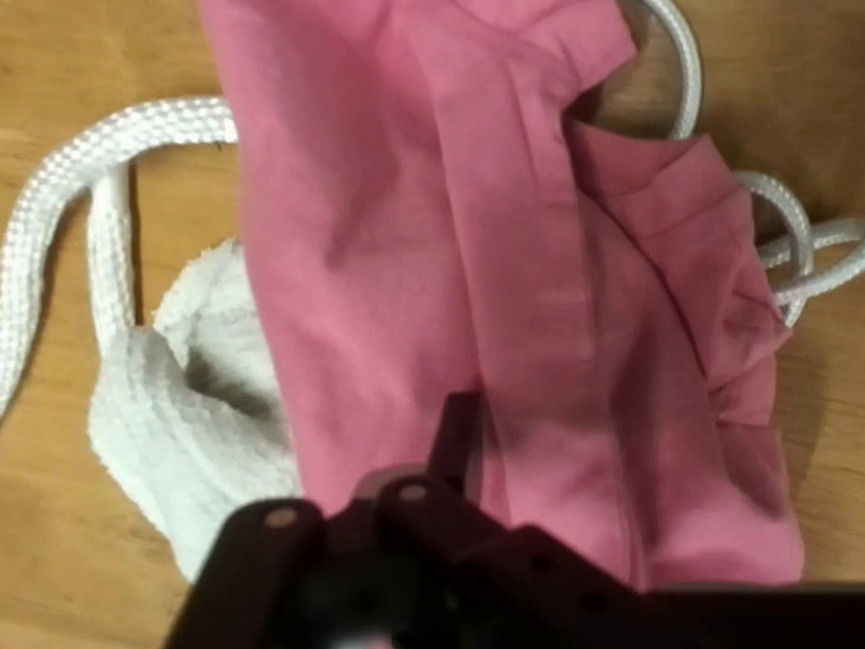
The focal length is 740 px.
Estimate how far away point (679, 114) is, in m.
0.209
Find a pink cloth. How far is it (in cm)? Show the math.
Location: (379, 204)
Endpoints: (257, 310), (751, 216)
Size in the image = √((751 − 257)² + (310 − 216)²) = 503 px
Real size ≈ 12.5 cm
Depth = focal length × real size ÷ size in the image = 740 × 12.5 ÷ 503 = 18.4 cm
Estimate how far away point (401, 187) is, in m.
0.186
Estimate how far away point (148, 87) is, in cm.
24.2
